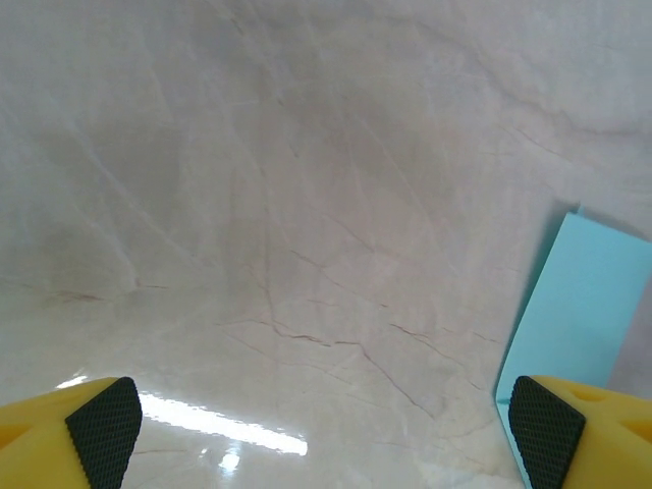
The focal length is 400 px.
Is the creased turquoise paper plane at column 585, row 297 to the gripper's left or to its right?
Right, that's it.

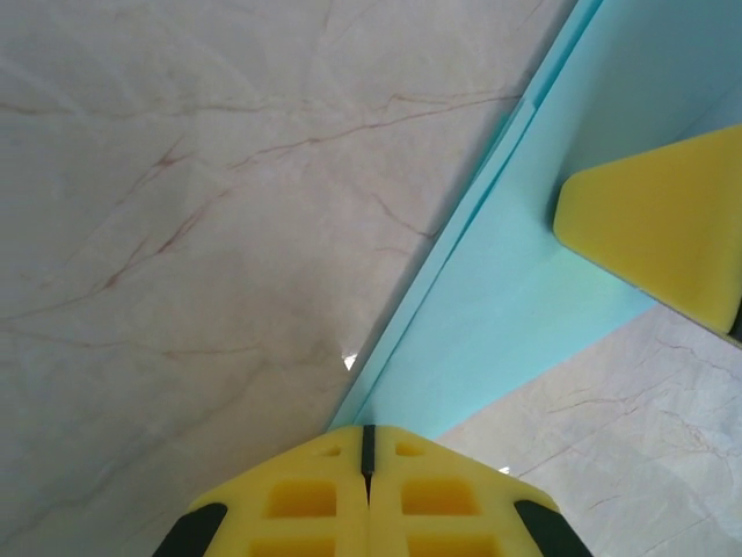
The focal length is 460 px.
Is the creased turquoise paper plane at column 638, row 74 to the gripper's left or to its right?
Right, that's it.

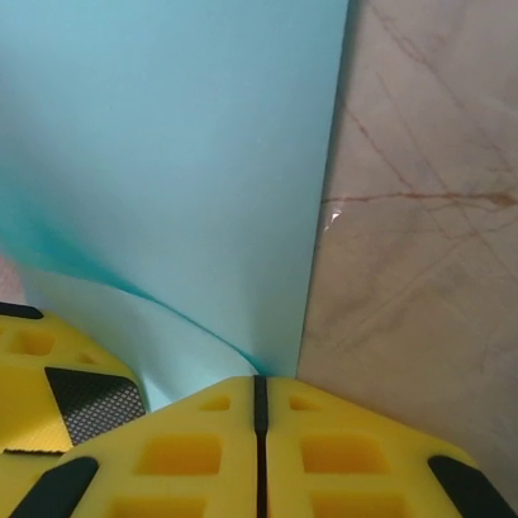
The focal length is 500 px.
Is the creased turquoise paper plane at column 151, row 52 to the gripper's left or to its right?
Left, that's it.

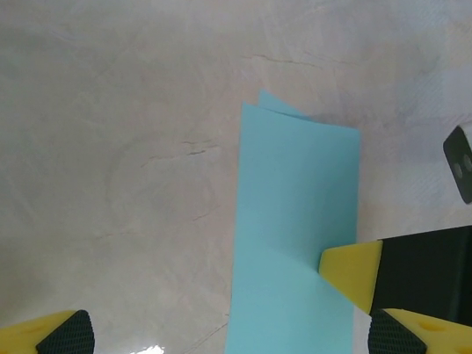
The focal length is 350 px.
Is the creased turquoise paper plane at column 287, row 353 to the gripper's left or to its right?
Right, that's it.

